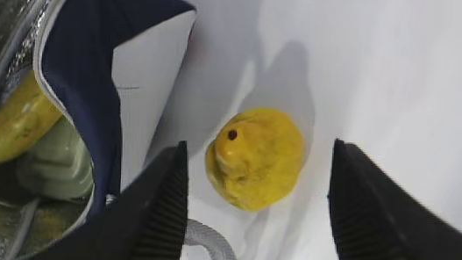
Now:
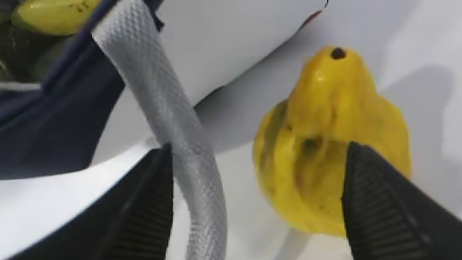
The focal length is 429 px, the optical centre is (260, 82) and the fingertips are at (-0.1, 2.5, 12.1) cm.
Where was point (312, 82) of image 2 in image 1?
[226, 155]
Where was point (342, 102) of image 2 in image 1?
[248, 156]
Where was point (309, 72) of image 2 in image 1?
[221, 149]
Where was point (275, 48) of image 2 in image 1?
[179, 66]
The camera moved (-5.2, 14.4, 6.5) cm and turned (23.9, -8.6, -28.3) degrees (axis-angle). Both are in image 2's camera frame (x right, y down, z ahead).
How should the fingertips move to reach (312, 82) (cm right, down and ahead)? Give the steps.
In image 1: (226, 155)
Lens distortion: small
With the camera's turn undone = (226, 155) rotated by (-23.9, 8.6, 28.3) degrees = (204, 342)
Disparity in y = 342 − 82 = 260 px
Pixels from centre = 342 − 82 = 260 px
Depth = (focal length × move down − pixels from centre × move ahead) / disparity = (429 × 14.4 − 260 × 6.5) / 260 = (6177.6 − 1690) / 260 = 4487.6 / 260 = 17.3 cm
Right of the camera = (x − centre x) × depth / focal length = (312 − 260) × 17.3 / 429 = 2.1 cm
Down from the camera = (y − centre y) × depth / focal length = (82 − 82) × 17.3 / 429 = 0.0 cm
Offset = (right, down, depth) − fingertips = (2.1, 0.0, 17.3) − (-0.1, 2.5, 12.1) = (2.2, -2.5, 5.2) cm
If I closed now, would that point be between the fingertips? no
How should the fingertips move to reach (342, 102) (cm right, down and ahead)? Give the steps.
In image 1: (248, 156)
Lens distortion: small
With the camera's turn undone = (248, 156) rotated by (-23.9, 8.6, 28.3) degrees = (225, 358)
Disparity in y = 358 − 102 = 256 px
Pixels from centre = 358 − 82 = 276 px
Depth = (focal length × move down − pixels from centre × move ahead) / disparity = (429 × 14.4 − 276 × 6.5) / 256 = (6177.6 − 1794) / 256 = 4383.6 / 256 = 17.1 cm
Right of the camera = (x − centre x) × depth / focal length = (342 − 260) × 17.1 / 429 = 3.3 cm
Down from the camera = (y − centre y) × depth / focal length = (102 − 82) × 17.1 / 429 = 0.8 cm
Offset = (right, down, depth) − fingertips = (3.3, 0.8, 17.1) − (-0.1, 2.5, 12.1) = (3.4, -1.7, 5.0) cm
If I closed now, would that point be between the fingertips? no
